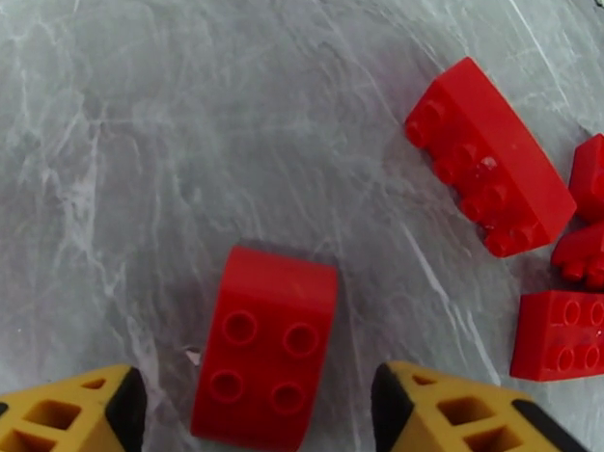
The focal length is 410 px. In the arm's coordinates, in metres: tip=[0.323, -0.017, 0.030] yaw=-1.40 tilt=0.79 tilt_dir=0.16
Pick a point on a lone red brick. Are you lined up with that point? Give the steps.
Lone red brick: pixel (264, 348)
Spot straight below the gripper: (269, 376)
Gap right in the picture ≈ -0.002 m
Gap up in the picture ≈ 0.008 m
Picture right, in the arm's axes = (cos(yaw), sin(yaw)) = (cos(-1.40), sin(-1.40)) = (0.170, -0.985)
Picture up, in the arm's axes = (-sin(yaw), cos(yaw)) = (0.985, 0.170)
Move = gap right * picture right + gap up * picture up = -0.002 * (0.170, -0.985) + 0.008 * (0.985, 0.170) = (0.008, 0.003) m
Target = tip + move = (0.323, -0.017) + (0.008, 0.003) = (0.331, -0.014) m
Length of the move = sqrt(0.008^2 + 0.003^2) = 0.009 m
Lined up (within 0.02 m)? 0.009 < 0.02, so yes
